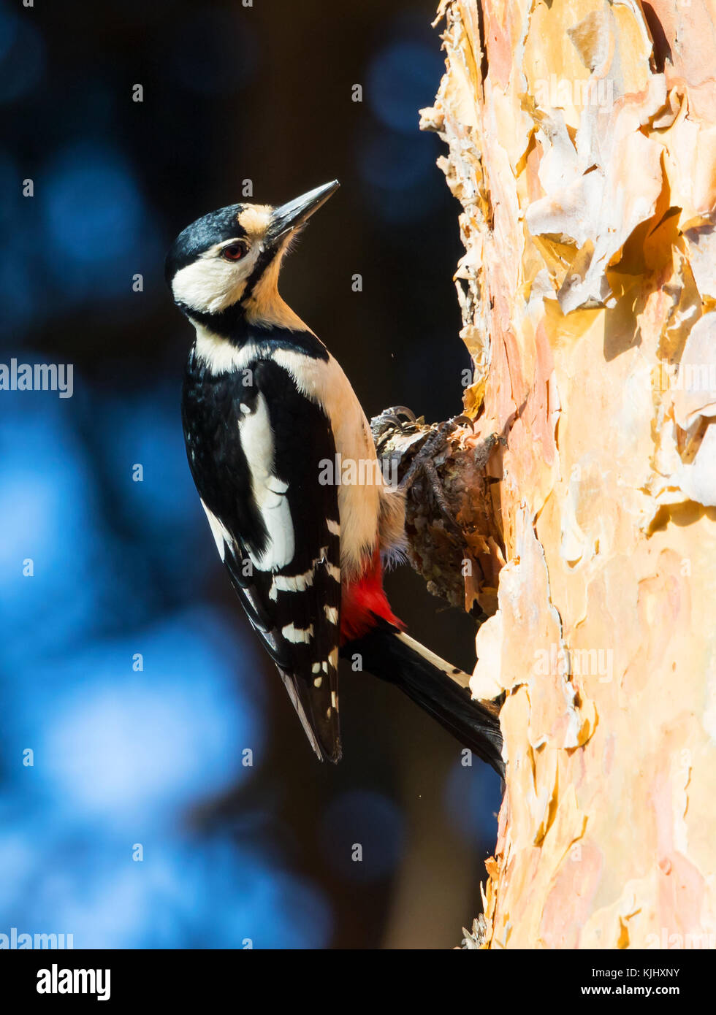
- the woodpecker at column 283, row 481 depth: 0.408 m
- the woodpecker at column 283, row 481 width across: 0.058 m
